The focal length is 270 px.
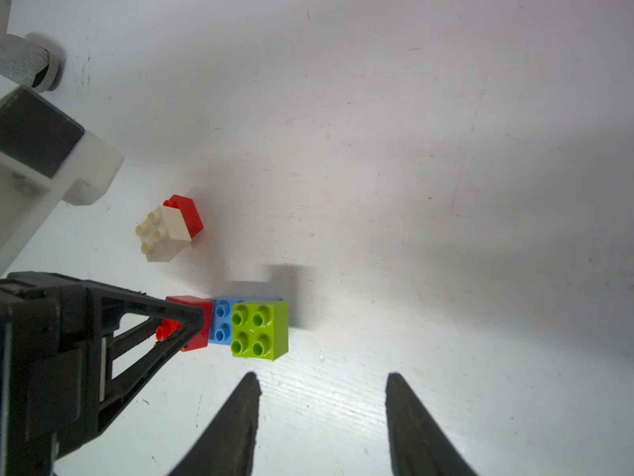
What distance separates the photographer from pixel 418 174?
0.174 metres

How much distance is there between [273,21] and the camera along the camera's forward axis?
0.231 metres

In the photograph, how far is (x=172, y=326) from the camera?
190 mm

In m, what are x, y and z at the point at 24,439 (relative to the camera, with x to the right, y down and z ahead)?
(-0.111, 0.071, 0.100)

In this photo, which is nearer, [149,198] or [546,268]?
[546,268]

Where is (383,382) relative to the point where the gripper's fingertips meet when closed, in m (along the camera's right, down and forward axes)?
(0.043, 0.036, 0.077)

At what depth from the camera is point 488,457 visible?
0.486 feet

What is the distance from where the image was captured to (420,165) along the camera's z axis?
0.174m

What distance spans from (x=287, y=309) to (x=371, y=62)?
177 millimetres

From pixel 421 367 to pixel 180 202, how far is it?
0.223m

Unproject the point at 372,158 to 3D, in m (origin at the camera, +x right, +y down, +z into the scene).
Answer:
(0.039, -0.052, 0.187)

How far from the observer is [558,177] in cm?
14.6

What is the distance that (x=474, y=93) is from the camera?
0.166 meters

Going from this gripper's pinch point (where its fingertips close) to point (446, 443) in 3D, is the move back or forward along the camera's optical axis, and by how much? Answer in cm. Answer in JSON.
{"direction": "back", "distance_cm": 3.0}

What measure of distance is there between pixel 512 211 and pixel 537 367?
79 mm

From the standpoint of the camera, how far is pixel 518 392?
0.145 meters

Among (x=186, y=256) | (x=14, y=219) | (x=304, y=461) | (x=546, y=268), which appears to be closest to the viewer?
(x=14, y=219)

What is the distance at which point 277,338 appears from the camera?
17.4 cm

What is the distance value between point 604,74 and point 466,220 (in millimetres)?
97

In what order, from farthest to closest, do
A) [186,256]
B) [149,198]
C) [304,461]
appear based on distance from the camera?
[149,198], [186,256], [304,461]

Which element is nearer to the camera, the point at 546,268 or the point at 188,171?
the point at 546,268

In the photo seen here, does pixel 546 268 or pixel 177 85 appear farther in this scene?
pixel 177 85

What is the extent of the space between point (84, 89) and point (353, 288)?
0.413 meters

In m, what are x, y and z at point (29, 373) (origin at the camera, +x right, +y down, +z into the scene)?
(-0.109, 0.048, 0.100)

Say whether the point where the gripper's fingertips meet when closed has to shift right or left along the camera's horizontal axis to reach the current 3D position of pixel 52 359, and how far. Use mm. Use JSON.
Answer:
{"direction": "left", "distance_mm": 106}

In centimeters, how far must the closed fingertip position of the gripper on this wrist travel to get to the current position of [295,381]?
11.4

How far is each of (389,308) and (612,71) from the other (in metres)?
0.169
